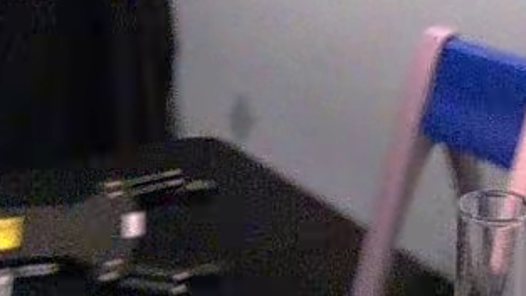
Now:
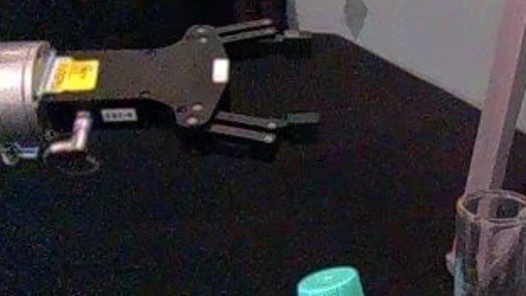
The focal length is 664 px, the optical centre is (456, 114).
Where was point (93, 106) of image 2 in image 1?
[12, 264]
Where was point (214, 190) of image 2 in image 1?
out of view
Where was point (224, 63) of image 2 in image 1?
[136, 216]
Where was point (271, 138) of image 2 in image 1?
[178, 289]
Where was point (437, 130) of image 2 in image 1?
[320, 248]
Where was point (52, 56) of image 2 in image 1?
out of view
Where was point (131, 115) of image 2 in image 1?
[46, 269]
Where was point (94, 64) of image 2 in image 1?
[14, 224]
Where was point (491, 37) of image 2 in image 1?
[370, 163]
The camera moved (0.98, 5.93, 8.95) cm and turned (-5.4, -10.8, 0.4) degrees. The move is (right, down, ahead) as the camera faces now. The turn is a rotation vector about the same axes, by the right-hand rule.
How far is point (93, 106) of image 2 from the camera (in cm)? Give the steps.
Match in image 1: (12, 264)
Lens distortion: too large to triangulate
Depth ≈ 36.5 cm
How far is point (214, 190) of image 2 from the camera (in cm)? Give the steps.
Match in image 1: out of view, so can't triangulate
Depth ≈ 52.9 cm
